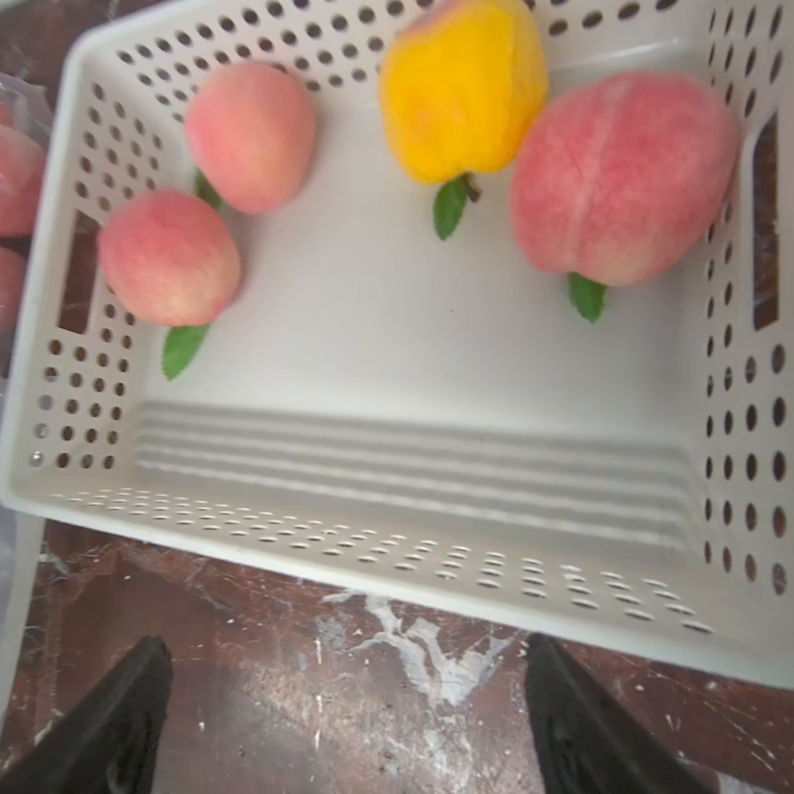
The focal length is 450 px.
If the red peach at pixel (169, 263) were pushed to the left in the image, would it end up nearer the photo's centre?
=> no
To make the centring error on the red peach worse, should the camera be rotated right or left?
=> right
